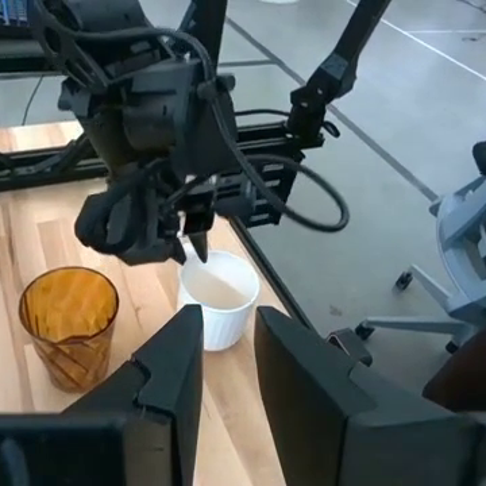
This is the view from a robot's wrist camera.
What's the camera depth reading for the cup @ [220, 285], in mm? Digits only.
518
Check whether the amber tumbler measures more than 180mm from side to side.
No.
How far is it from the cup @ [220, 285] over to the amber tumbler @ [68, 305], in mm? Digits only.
175
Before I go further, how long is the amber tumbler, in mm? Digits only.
124
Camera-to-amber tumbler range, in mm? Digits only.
460
